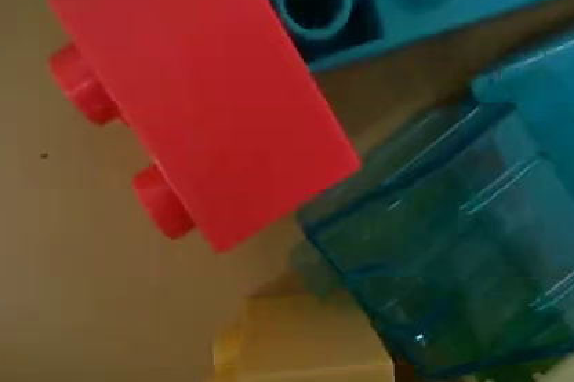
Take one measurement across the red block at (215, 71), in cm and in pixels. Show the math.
True size ≈ 1.9 cm
Edge pixels: (128, 126), (284, 29)
Size in pixels = sqrt((284 - 128)^2 + (126 - 29)^2) = 184 px
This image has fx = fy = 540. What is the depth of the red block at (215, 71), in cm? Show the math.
Depth = focal length * true size / size in pixels = 540 * 1.9 / 184 = 5.6 cm
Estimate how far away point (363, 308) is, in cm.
7.6
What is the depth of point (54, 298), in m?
0.089
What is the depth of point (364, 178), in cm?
7.6
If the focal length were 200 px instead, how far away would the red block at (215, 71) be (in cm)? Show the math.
Depth = focal length * true size / size in pixels = 200 * 1.9 / 184 = 2.1 cm
